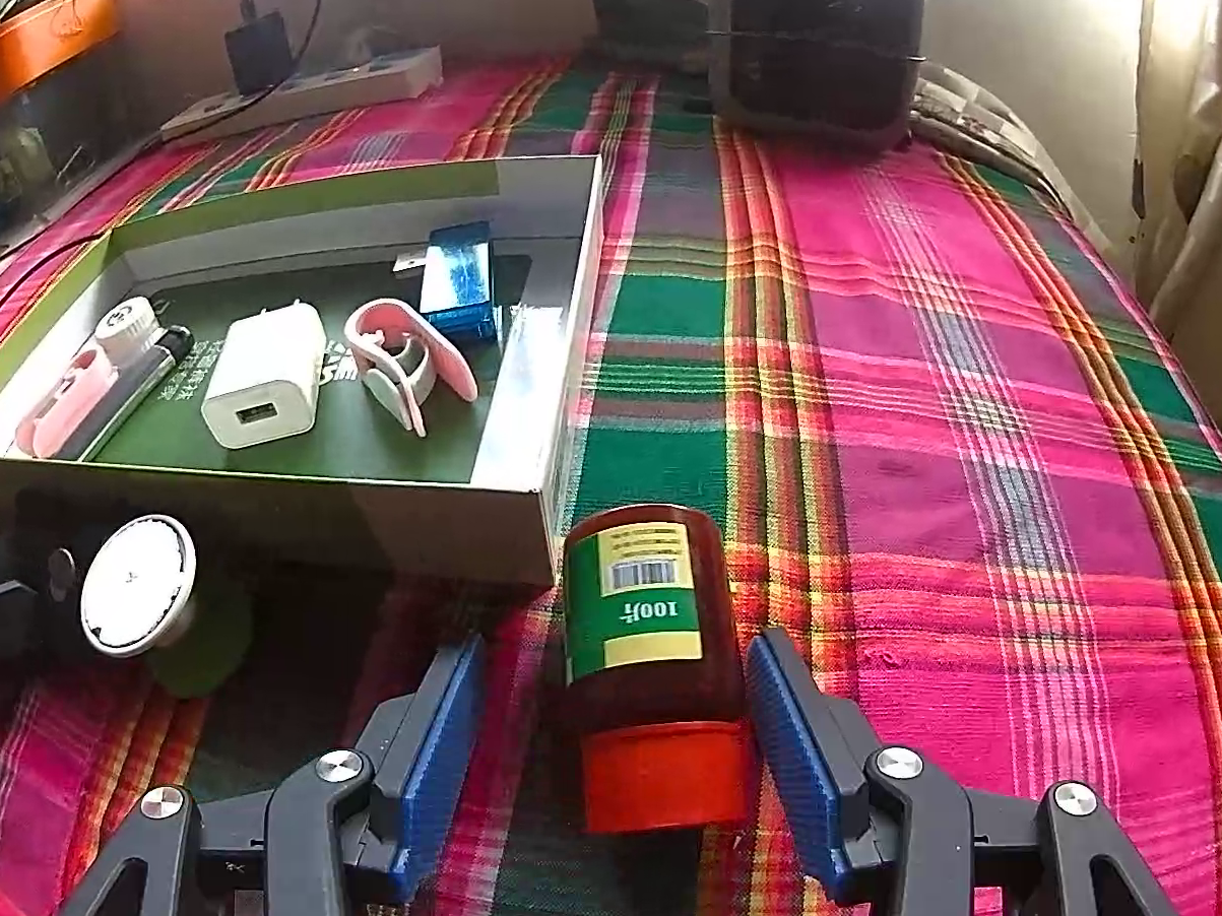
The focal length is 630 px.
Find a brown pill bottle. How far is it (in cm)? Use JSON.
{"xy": [652, 710], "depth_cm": 9.6}
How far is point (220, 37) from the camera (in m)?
0.403
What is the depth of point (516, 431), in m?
0.165
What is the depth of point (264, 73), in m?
0.374
